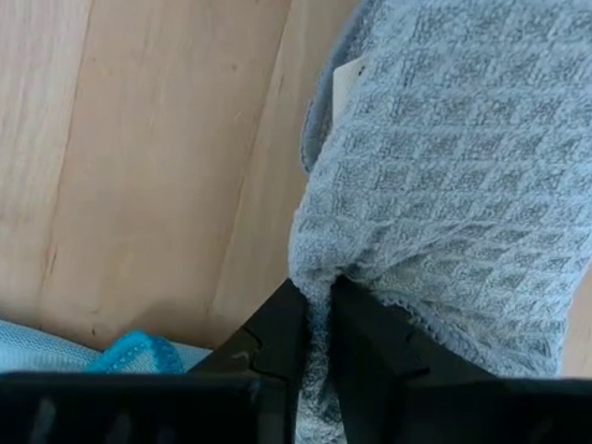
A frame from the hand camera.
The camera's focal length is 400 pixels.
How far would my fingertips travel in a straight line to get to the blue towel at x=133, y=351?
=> about 0.050 metres
